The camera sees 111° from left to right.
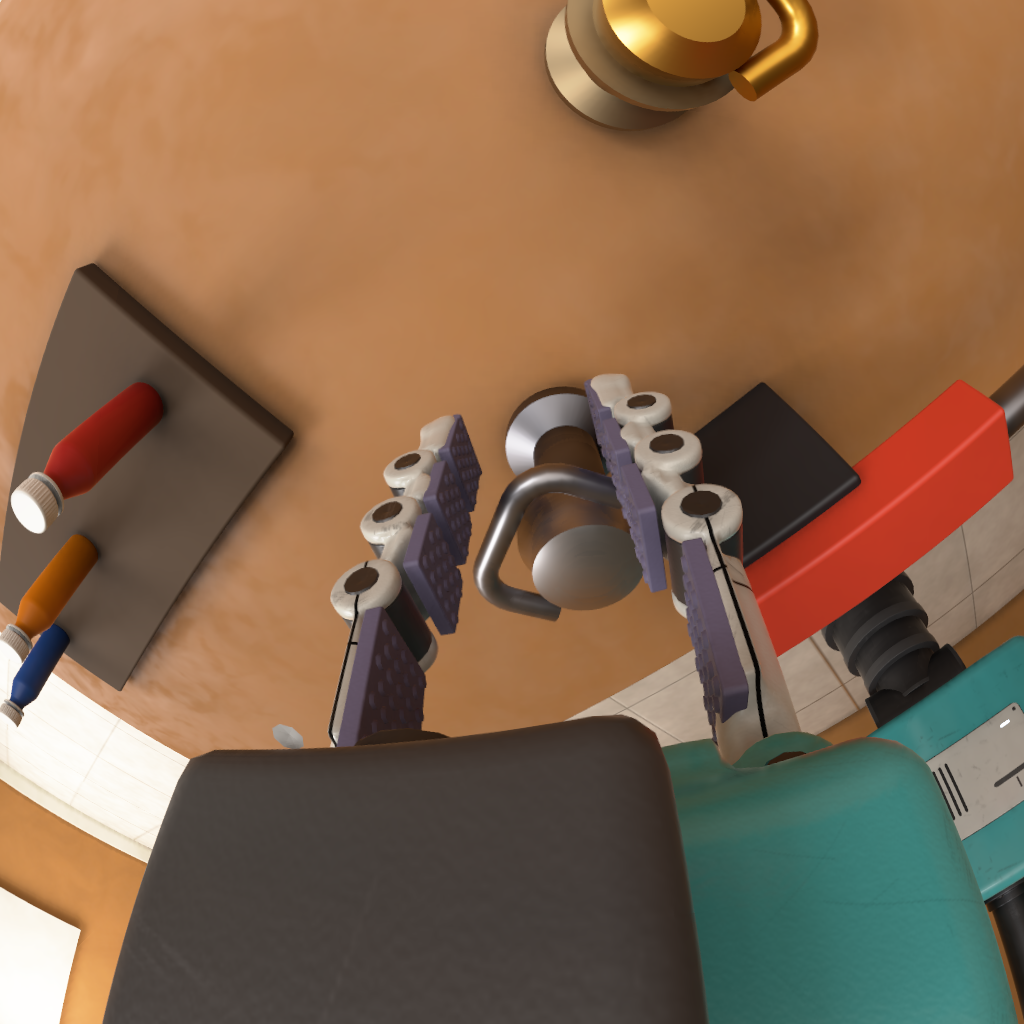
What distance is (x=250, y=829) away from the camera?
2.3 centimetres

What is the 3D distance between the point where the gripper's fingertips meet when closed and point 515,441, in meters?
0.07

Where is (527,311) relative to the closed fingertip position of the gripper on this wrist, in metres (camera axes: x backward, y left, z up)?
(-0.044, 0.000, 0.061)

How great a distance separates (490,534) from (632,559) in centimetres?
4.2

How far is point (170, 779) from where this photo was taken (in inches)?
80.14

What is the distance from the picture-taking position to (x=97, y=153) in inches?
5.36

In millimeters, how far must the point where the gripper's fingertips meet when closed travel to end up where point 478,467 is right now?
26

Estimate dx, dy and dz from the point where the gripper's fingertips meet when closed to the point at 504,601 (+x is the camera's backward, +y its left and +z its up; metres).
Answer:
(-0.016, 0.008, -0.044)

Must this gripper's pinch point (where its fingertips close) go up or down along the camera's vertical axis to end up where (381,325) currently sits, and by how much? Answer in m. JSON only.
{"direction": "up", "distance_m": 0.057}

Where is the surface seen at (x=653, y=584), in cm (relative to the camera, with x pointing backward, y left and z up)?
(-10.6, -2.9, -1.5)

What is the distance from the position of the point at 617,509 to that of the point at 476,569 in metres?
0.05

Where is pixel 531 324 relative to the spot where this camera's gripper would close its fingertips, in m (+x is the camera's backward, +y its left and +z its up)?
(-0.047, -0.002, 0.057)

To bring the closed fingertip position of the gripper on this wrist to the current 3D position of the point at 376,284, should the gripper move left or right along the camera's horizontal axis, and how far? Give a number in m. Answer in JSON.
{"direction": "left", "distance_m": 0.057}

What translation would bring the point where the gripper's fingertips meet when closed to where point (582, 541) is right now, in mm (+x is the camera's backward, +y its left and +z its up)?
(2, -14, -24)

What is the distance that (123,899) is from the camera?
258.2 cm

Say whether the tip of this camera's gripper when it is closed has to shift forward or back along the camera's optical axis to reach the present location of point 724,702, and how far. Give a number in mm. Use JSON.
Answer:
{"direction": "back", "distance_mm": 87}

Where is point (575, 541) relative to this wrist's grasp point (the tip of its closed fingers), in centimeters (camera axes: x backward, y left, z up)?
(0.2, -1.2, -2.4)

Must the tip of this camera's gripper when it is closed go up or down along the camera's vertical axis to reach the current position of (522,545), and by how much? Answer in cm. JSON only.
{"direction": "down", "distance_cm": 2.6}

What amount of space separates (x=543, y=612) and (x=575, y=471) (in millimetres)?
52

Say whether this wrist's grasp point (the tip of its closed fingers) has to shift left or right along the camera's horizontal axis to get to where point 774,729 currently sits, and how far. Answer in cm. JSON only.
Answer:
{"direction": "right", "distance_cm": 2.9}
